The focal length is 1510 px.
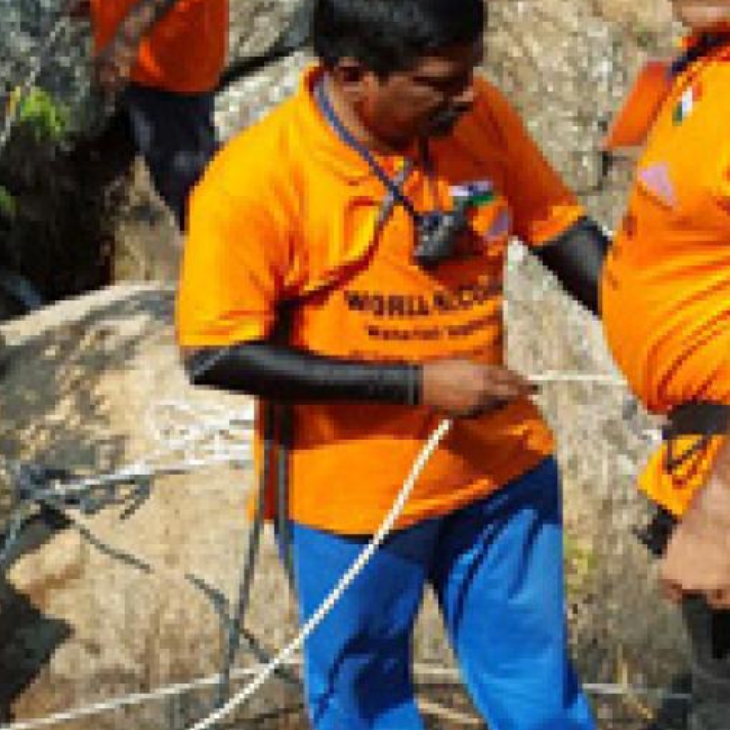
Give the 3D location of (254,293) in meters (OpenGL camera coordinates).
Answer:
(-0.19, 0.12, -2.66)

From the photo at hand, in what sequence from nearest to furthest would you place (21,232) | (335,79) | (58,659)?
1. (335,79)
2. (58,659)
3. (21,232)

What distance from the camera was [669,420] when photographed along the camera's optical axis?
2510mm

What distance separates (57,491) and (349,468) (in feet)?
6.67

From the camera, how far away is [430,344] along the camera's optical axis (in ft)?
9.30

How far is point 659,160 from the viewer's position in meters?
2.31

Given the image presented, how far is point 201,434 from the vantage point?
4761mm

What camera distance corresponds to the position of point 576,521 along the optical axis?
476 centimetres

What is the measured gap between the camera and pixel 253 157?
2.66m

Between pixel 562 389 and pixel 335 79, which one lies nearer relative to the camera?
pixel 335 79

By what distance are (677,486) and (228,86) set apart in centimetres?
565

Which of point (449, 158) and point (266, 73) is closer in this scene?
point (449, 158)

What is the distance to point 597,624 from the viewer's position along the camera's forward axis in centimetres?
464

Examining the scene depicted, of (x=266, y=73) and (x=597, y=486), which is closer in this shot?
(x=597, y=486)

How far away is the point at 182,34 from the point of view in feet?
16.0

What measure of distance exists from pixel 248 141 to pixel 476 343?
59cm

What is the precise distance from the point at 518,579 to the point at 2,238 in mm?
4665

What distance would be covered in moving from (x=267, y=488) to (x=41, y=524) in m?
1.84

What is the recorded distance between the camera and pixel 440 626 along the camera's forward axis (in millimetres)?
4428

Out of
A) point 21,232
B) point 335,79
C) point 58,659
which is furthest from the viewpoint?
point 21,232

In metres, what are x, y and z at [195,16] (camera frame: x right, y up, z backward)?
(-0.53, 1.11, -4.84)

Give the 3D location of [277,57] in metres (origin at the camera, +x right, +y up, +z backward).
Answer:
(-0.44, 1.58, -7.79)

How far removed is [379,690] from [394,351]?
2.26ft
